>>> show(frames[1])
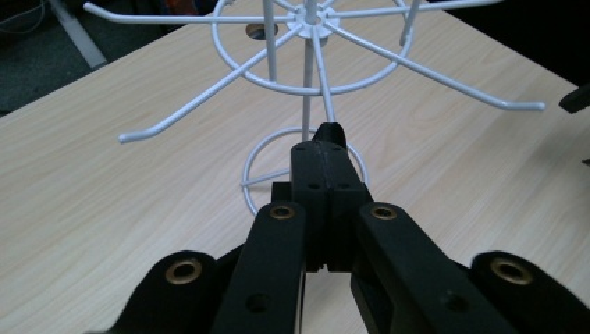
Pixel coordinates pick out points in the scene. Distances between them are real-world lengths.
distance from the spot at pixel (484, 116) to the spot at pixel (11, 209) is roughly 56 cm
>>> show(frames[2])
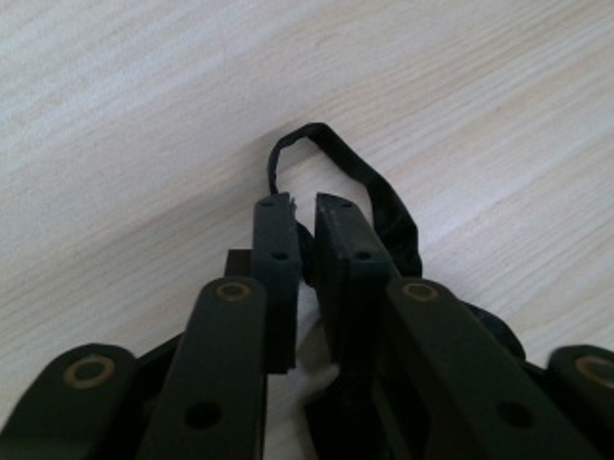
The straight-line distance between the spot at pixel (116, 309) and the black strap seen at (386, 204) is 8 cm.
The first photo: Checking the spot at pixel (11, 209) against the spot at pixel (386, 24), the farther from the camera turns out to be the spot at pixel (386, 24).
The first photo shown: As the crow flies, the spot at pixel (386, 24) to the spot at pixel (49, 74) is 146 cm.
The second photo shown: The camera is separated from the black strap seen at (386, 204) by 12 cm.
